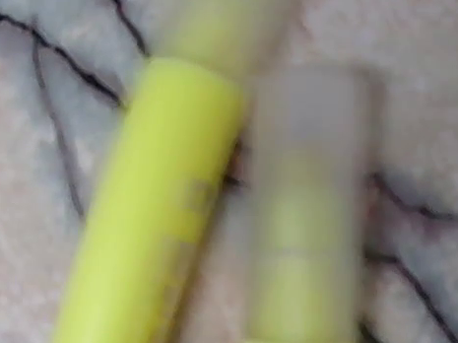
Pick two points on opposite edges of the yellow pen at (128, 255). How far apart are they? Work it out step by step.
Real span ~ 1.5 cm
Edge pixels: (81, 240), (187, 275)
Span in the image = sqrt((187 - 81)**2 + (275 - 240)**2) = 112 px
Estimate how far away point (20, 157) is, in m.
0.095
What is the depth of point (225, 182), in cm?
9.5
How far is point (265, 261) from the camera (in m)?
0.083
